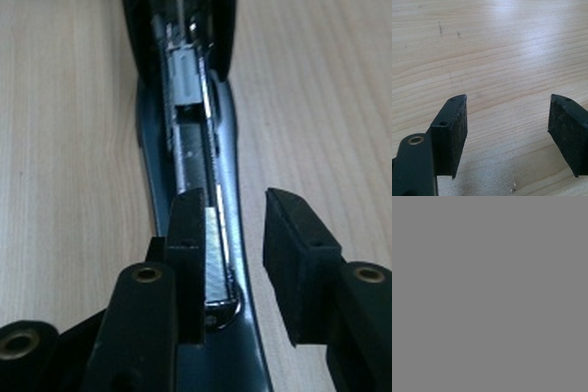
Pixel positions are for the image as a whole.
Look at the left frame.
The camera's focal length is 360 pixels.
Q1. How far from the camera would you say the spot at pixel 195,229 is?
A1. 8.1 cm

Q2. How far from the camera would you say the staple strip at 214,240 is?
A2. 13.5 cm

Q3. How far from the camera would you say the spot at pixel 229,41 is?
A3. 15.8 cm

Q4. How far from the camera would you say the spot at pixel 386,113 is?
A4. 20.2 cm

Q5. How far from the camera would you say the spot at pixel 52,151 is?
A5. 19.3 cm

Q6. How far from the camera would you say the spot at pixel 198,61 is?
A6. 16.2 cm

